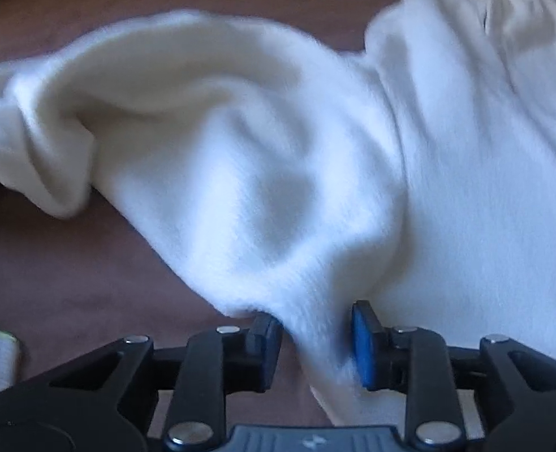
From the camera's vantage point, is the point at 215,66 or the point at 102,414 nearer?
the point at 102,414

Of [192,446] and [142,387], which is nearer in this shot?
[192,446]

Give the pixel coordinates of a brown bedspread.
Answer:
(93,282)

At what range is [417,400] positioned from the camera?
0.230 ft

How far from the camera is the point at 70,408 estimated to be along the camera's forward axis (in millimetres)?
66

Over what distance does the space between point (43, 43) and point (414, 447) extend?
42.3 centimetres

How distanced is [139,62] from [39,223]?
109 mm

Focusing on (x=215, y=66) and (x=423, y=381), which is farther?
(x=215, y=66)

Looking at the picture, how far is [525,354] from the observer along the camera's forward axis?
0.084 metres

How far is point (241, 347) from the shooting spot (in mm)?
105

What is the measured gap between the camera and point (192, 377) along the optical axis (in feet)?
0.273

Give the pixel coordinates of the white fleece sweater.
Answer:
[505, 158]

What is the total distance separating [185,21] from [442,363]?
0.220 meters

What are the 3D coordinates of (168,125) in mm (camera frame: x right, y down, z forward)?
(-63, -57, 231)

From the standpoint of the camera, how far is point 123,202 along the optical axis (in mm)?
214

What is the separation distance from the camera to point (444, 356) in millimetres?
89

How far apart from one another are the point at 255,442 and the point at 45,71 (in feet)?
0.696

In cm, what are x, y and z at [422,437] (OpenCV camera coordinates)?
(2.3, 3.4, 5.9)

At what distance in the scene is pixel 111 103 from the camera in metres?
0.223
